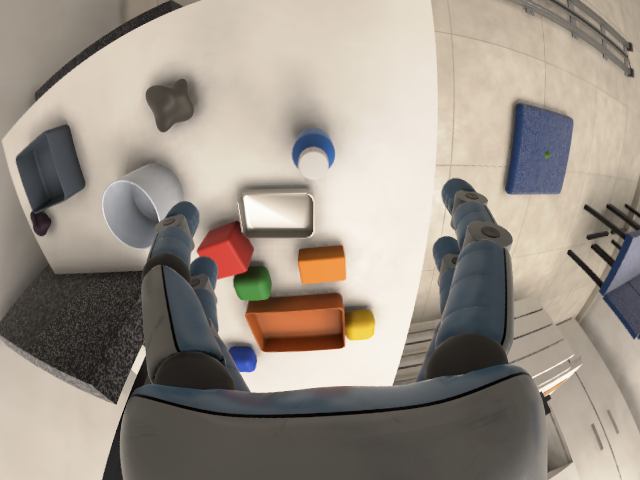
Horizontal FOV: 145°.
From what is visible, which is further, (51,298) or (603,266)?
(603,266)

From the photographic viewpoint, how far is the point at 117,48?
175 millimetres

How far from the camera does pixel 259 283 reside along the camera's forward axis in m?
0.320

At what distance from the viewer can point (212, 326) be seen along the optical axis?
98 millimetres

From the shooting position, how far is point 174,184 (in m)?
0.265

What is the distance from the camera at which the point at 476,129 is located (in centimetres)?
91.0

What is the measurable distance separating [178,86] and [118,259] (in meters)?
0.319

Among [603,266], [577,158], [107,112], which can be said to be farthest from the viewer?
[603,266]

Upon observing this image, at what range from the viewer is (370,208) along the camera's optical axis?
30.8 cm

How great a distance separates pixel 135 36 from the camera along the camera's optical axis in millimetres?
172

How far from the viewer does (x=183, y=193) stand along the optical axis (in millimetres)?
286

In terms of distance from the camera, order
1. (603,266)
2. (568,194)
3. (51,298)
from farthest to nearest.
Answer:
(603,266) > (568,194) > (51,298)

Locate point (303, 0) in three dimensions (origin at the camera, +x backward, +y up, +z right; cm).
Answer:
(-17.6, 24.6, -1.7)

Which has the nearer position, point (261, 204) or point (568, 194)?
point (261, 204)

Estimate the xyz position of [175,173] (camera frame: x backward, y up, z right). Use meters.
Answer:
(-0.274, 0.083, -0.181)

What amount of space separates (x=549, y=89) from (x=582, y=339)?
8.782ft

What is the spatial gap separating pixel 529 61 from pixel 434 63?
1.204 meters

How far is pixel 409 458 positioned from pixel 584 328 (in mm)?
3940

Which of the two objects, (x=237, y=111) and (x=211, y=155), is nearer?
(x=237, y=111)

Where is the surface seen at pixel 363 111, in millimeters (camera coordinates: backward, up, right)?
(-245, 138, 47)

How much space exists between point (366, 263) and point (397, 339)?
8.41 inches

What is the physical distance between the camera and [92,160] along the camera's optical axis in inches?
9.82

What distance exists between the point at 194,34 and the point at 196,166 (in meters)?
0.160
